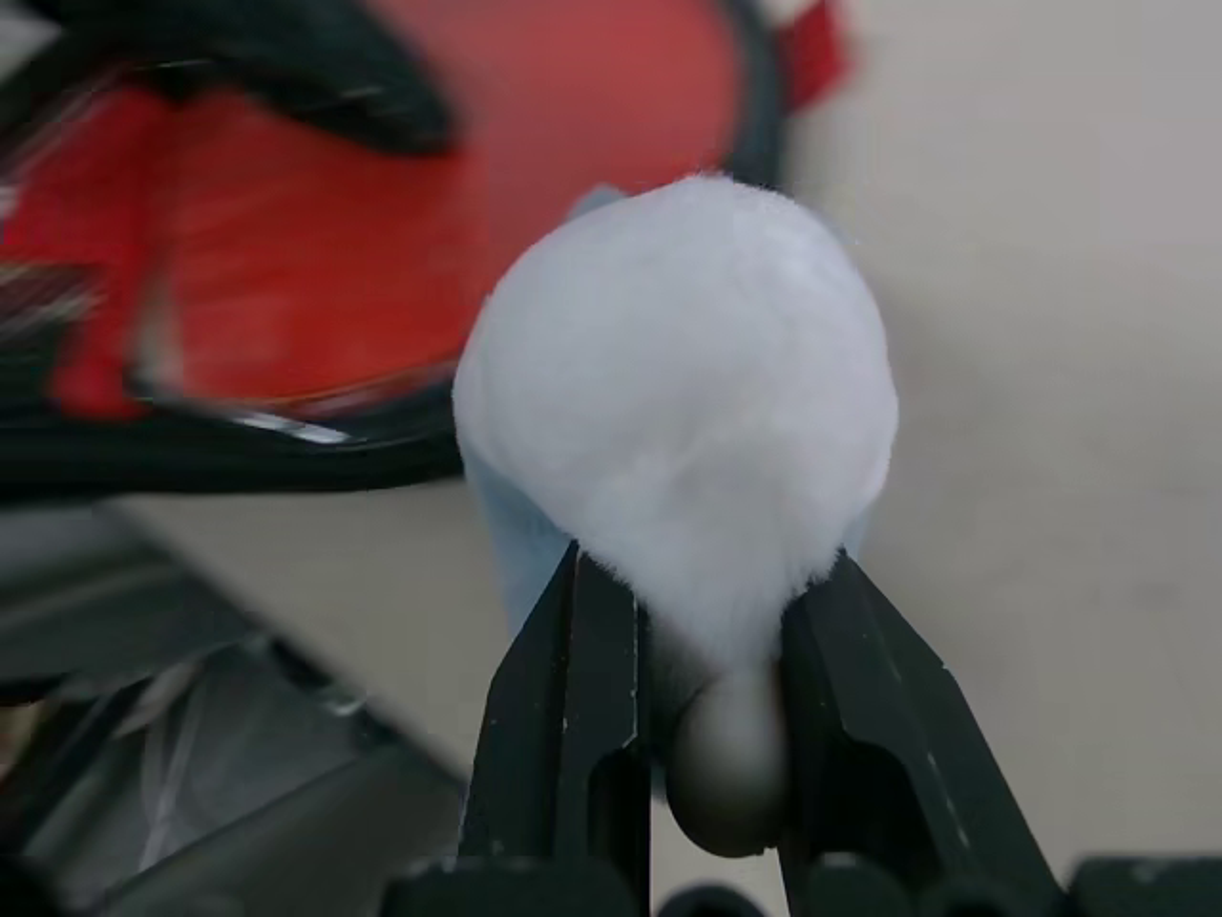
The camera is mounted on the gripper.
Set the gripper width for the fluffy white toy at (673, 381): how wide is it? Answer in cm. Answer: 4
Camera-to-fluffy white toy at (673, 381) range? Answer in cm. Answer: 7
